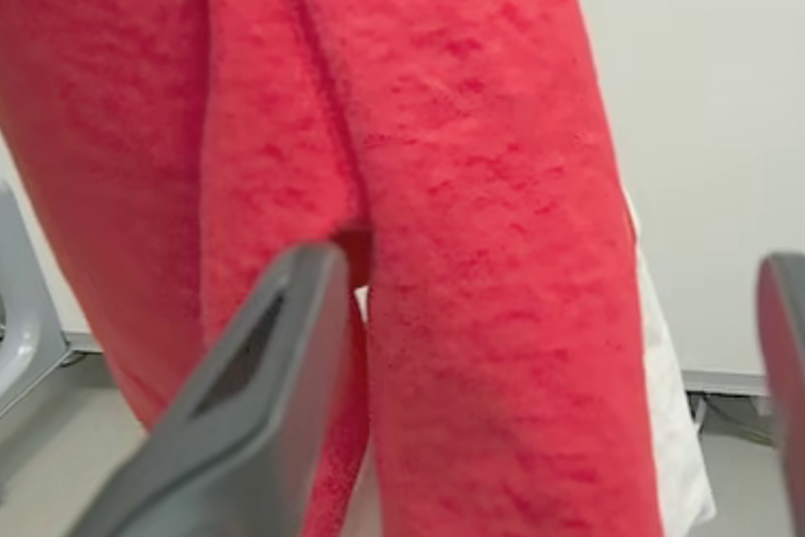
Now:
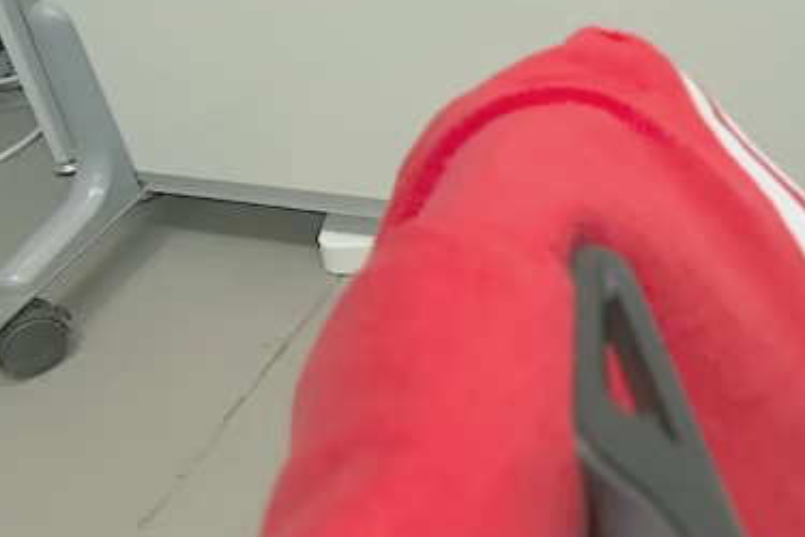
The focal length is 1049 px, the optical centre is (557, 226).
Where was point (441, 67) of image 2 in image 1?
hidden
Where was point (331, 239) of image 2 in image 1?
hidden
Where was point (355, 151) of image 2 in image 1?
hidden
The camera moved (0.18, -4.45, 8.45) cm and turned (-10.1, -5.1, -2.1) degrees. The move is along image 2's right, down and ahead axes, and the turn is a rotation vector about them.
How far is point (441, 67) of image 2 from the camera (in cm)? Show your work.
In image 1: hidden, so can't triangulate
Estimated depth ≈ 75.9 cm
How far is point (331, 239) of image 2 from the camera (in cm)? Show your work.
In image 1: hidden, so can't triangulate
Estimated depth ≈ 90.8 cm
